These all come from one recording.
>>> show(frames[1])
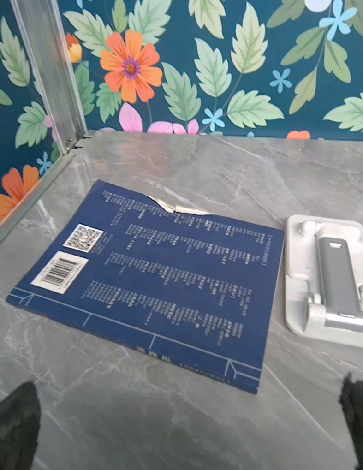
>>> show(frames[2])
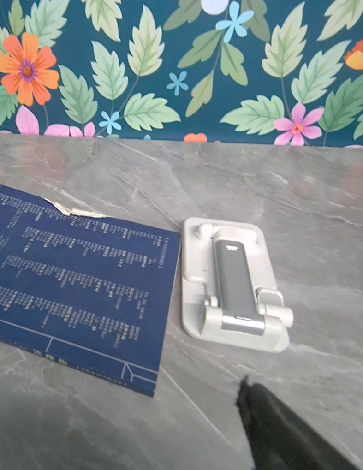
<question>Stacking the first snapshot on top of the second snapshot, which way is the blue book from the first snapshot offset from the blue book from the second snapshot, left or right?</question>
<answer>Right.</answer>
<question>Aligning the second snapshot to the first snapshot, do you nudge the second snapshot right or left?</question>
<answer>Right.</answer>
